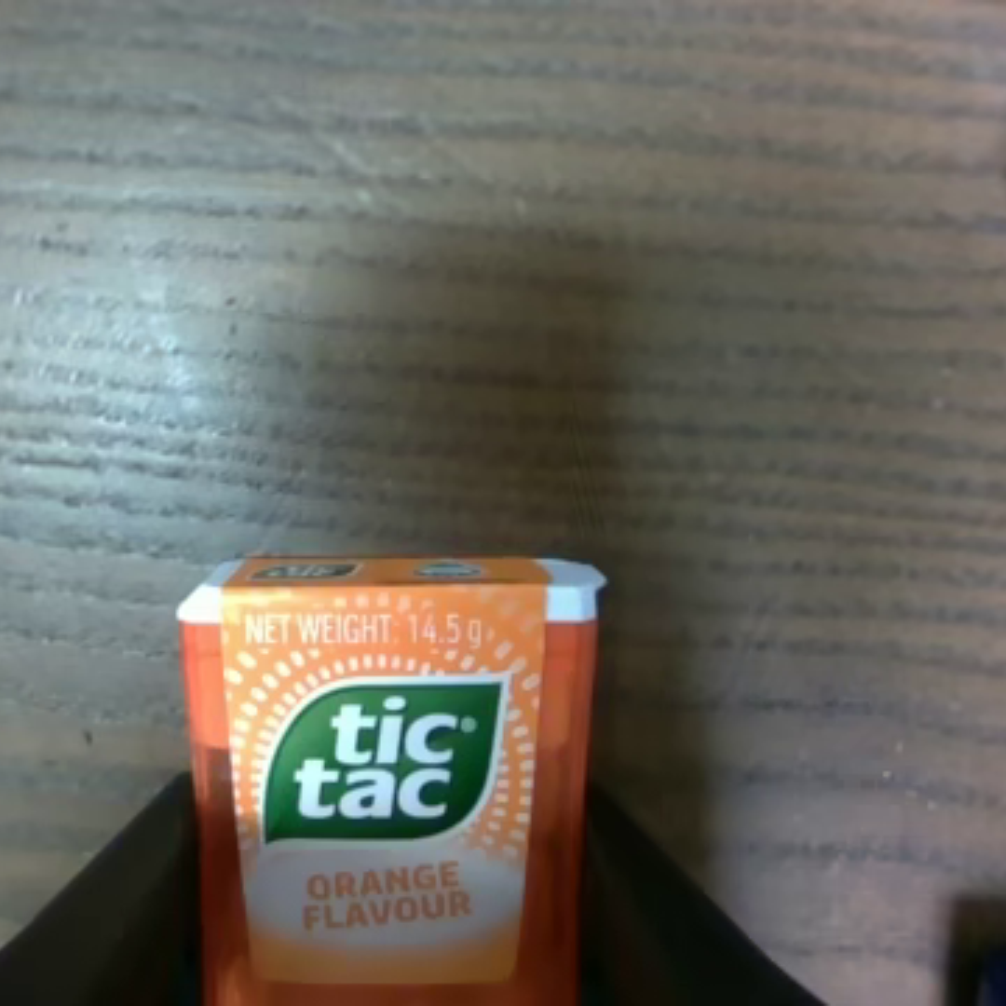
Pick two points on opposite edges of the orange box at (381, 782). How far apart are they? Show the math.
Actual span ≈ 3.2 cm
Edges: (197, 782), (582, 782)
Span in the image = 582 - 197 = 385 px
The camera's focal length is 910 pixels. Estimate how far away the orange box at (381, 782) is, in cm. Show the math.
Depth = focal length × actual span / span in the image = 910 × 3.2 / 385 = 7.6 cm
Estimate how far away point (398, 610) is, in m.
0.073
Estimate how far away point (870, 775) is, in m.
0.098
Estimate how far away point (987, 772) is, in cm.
9.8
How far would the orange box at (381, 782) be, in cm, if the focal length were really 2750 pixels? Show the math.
Depth = focal length × actual span / span in the image = 2750 × 3.2 / 385 = 22.9 cm
